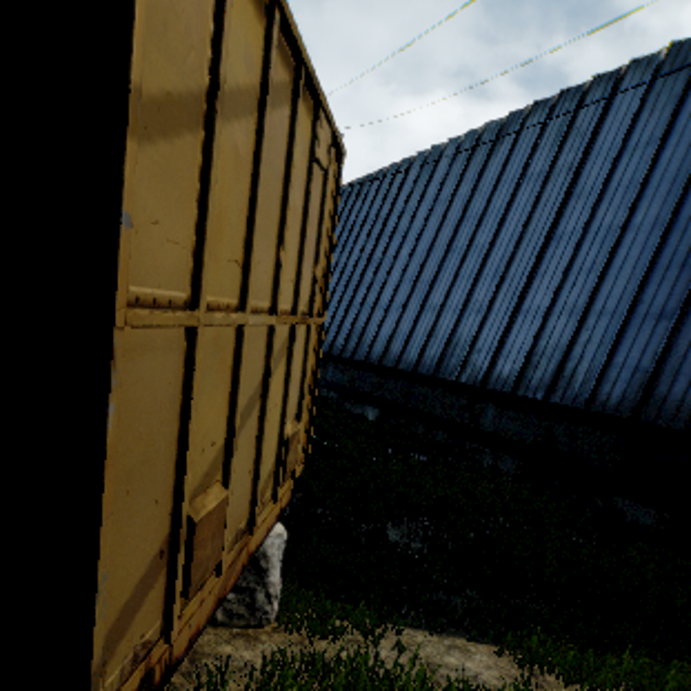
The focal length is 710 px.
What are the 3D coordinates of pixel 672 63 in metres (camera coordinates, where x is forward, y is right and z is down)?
(19.29, 8.06, -6.89)

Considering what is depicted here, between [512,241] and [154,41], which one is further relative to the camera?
[512,241]

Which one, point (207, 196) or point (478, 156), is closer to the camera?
point (207, 196)

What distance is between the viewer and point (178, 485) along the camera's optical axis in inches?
120

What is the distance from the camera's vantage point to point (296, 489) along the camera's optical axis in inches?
286

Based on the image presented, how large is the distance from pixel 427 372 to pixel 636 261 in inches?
316

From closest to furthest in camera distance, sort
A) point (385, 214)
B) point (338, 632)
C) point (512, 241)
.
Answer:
point (338, 632), point (512, 241), point (385, 214)

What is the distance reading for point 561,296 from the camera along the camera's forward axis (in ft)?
62.1

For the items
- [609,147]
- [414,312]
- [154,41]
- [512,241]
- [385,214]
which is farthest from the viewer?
[385,214]

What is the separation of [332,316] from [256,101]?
98.3 feet

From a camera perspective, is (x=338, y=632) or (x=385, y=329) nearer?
(x=338, y=632)

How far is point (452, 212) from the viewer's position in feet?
89.1

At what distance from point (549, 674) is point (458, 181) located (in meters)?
23.4

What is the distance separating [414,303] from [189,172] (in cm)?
2395

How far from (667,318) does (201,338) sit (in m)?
14.2

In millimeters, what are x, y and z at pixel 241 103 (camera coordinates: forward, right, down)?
(3518, -509, -1131)

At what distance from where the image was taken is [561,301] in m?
18.8

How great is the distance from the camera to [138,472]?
261 centimetres

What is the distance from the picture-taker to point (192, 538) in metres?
3.23

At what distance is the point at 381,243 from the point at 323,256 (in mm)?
25705

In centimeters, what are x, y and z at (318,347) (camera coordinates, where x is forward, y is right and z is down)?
(726, -29, 5)

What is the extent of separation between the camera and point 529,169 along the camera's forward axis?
76.6 feet

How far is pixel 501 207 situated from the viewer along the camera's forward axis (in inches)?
942
